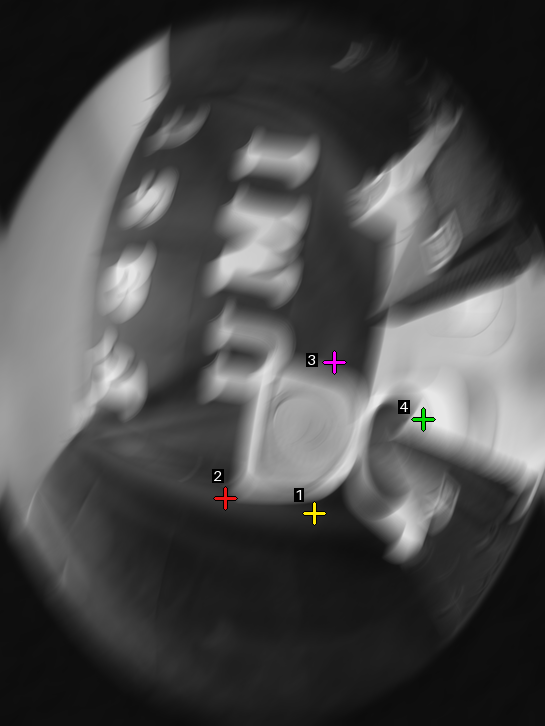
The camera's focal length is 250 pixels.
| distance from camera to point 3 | 85.3 cm |
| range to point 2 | 72.1 cm |
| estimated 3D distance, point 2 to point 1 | 35.6 cm |
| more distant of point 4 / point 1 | point 1 |
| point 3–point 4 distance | 59.1 cm |
